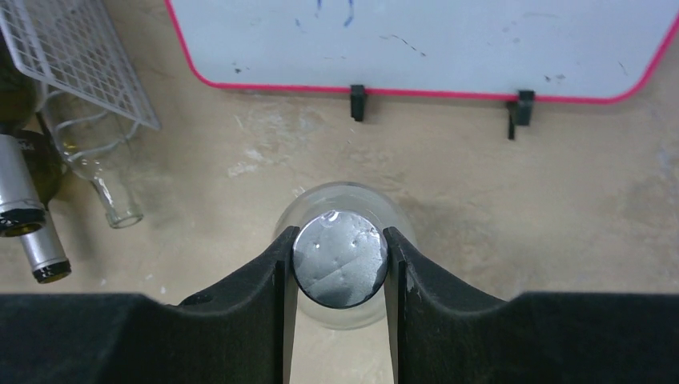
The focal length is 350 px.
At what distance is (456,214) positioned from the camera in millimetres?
342

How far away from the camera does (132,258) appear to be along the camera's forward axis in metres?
0.376

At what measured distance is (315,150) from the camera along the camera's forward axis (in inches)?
14.38

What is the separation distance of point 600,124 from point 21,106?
49.7 cm

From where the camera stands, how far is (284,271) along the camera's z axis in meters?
0.100

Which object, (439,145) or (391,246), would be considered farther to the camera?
(439,145)

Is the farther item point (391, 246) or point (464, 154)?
point (464, 154)

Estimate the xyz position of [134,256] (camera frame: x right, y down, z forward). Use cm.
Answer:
(-23.1, 6.4, 37.6)

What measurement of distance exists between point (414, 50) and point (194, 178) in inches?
10.23

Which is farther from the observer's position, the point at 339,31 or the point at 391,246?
the point at 339,31

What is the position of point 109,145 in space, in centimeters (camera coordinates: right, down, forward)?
(-26.5, -5.9, 38.6)

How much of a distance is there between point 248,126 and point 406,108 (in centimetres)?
17.0

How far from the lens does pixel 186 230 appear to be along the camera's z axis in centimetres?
37.2

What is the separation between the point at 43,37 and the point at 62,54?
1.6 centimetres

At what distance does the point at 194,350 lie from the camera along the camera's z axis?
0.159 feet

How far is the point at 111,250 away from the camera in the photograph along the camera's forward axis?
380mm

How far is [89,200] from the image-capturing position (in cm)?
39.0
